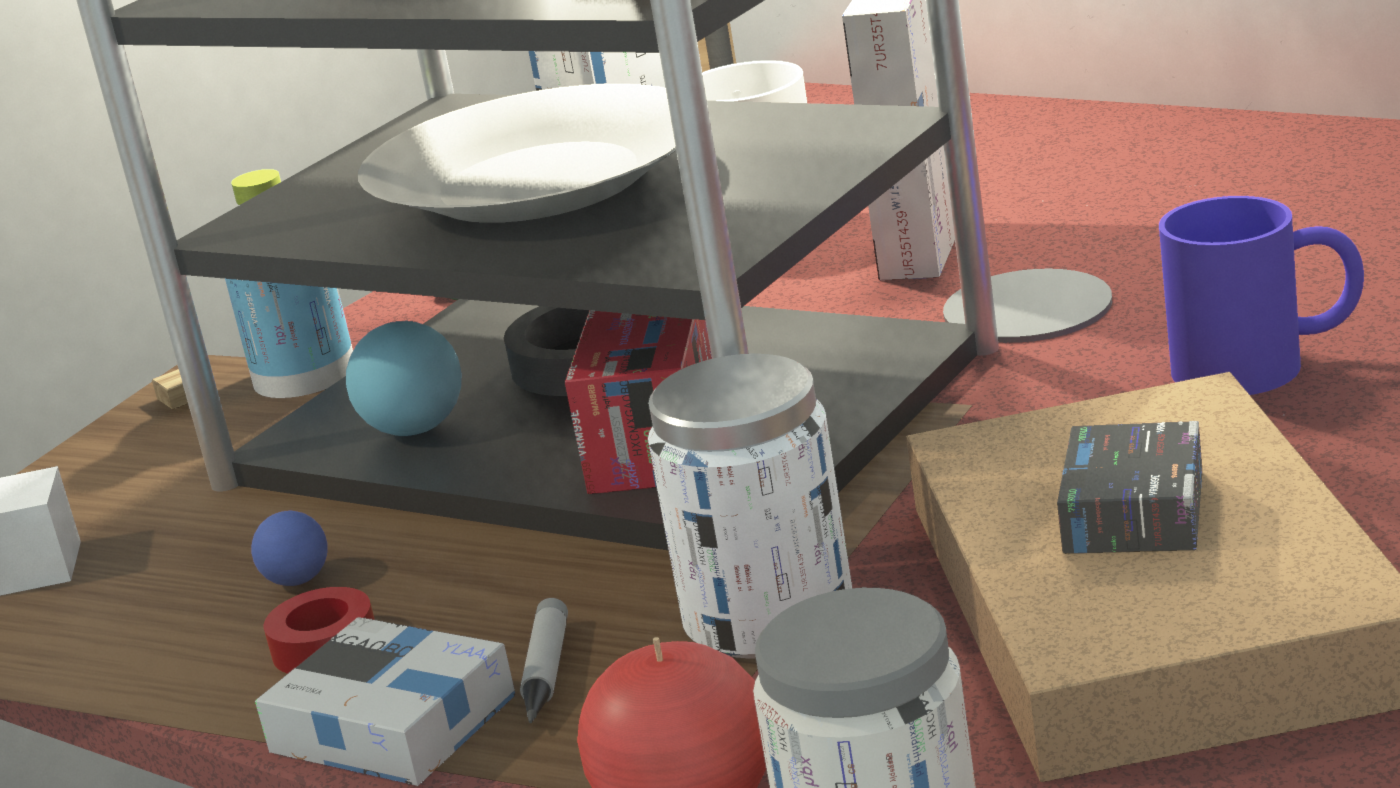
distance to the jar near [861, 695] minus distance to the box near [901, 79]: -580 millimetres
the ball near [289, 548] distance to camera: 1206 millimetres
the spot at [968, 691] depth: 1032 millimetres
